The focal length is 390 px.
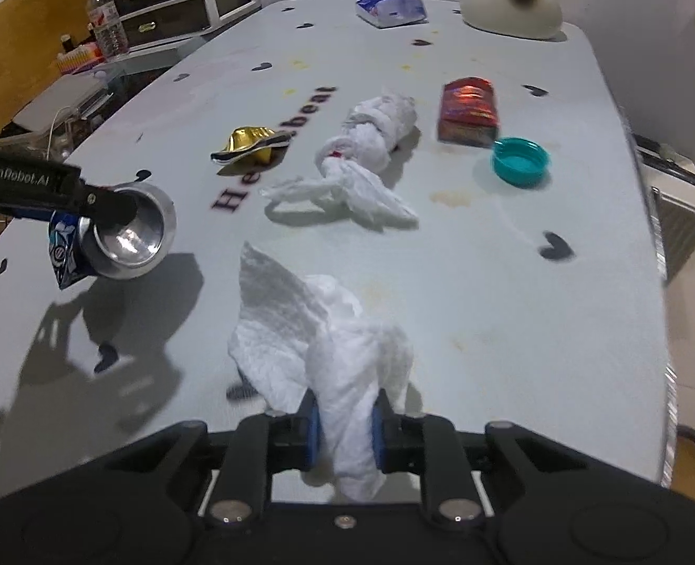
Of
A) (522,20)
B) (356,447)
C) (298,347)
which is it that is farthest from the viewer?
(522,20)

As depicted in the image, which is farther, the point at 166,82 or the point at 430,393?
the point at 166,82

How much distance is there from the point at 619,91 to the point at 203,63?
0.842 meters

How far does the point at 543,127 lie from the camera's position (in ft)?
1.115

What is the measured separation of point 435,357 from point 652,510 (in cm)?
17.3

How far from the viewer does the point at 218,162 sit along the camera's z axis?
13.13 inches

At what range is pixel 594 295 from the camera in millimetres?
224

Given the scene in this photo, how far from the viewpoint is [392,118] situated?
0.967ft

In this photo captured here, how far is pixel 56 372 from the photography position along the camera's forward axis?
23.5cm

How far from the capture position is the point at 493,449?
79 mm

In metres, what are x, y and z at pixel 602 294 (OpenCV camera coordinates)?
(0.172, 0.006, 0.223)

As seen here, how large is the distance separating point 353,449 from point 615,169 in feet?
1.154

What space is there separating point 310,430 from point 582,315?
0.656ft

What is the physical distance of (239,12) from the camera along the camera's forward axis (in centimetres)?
72.4

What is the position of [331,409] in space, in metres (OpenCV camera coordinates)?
(-0.005, 0.039, 0.117)

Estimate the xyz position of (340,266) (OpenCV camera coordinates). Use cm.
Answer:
(-0.5, -1.1, 26.1)

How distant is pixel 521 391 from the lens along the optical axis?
0.641 ft

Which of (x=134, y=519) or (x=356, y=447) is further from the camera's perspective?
(x=356, y=447)

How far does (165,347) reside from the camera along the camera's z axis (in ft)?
0.783

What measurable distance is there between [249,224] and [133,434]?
17.6cm

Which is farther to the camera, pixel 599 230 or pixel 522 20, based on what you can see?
pixel 522 20

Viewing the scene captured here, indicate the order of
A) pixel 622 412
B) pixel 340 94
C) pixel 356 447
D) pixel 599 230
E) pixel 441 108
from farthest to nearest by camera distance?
pixel 340 94 > pixel 441 108 > pixel 599 230 > pixel 622 412 > pixel 356 447

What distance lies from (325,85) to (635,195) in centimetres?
35.9
